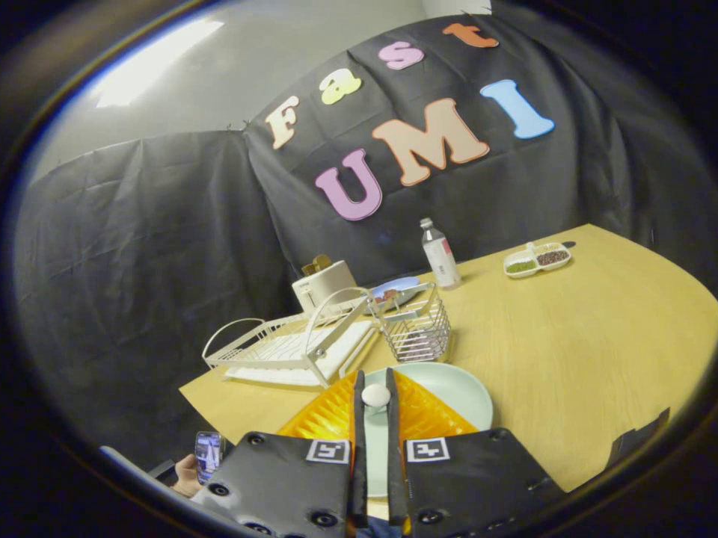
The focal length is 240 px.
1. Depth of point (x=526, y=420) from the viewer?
about 127 millimetres
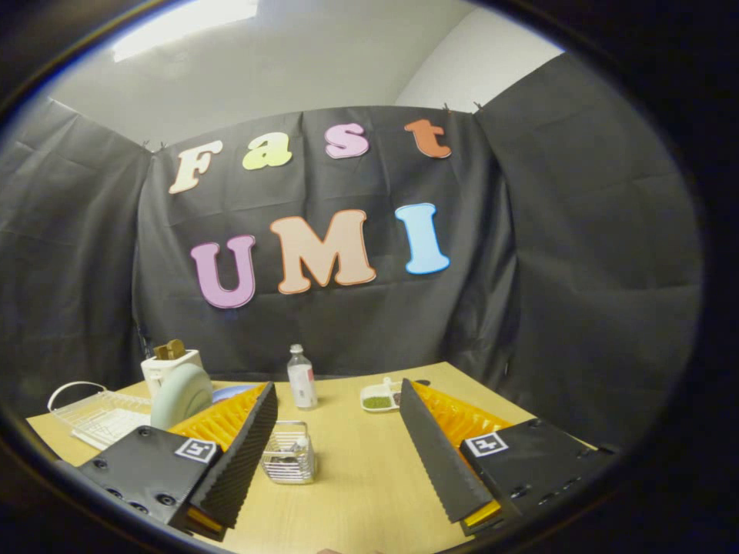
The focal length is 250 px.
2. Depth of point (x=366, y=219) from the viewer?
about 930 millimetres
